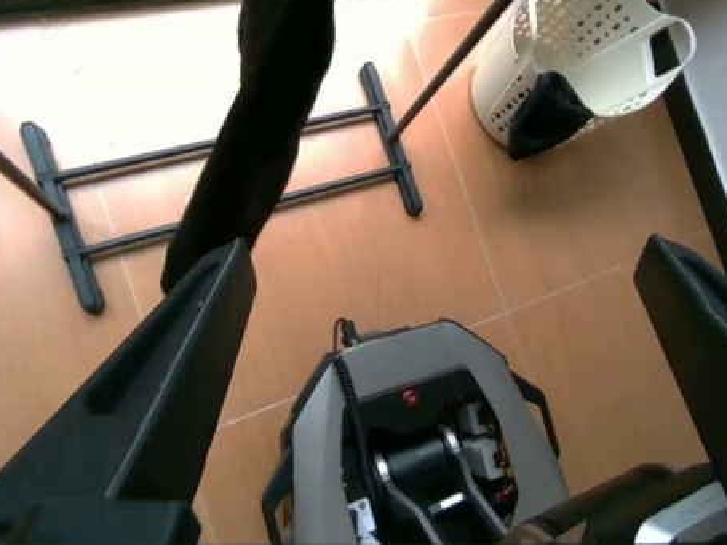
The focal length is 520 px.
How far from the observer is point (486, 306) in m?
1.330

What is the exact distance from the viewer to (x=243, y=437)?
1.133 m

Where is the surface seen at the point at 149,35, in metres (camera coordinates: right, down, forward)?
(-0.473, -0.528, 1.210)

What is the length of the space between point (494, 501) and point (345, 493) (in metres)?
0.298

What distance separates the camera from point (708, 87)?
4.710ft

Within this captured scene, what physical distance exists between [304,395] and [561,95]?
811mm

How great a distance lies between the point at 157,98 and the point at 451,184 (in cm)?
71.9

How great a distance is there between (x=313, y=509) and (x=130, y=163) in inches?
31.20

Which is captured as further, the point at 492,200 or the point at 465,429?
the point at 492,200

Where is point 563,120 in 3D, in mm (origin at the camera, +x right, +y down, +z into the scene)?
(436, -332, 1104)

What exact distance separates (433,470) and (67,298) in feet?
2.613

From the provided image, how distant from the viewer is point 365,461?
3.087 ft

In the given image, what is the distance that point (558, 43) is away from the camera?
1.388 meters

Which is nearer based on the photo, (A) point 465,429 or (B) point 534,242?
(A) point 465,429

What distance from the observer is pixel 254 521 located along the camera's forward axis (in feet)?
3.631

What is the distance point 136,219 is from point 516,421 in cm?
89.3

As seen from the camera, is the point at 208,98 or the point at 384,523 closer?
the point at 384,523

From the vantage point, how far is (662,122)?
159.6 centimetres

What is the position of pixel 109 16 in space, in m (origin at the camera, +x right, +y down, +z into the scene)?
(-0.551, -0.560, 1.194)

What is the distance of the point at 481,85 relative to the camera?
4.359 ft

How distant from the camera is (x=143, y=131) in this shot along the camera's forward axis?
1.169 metres
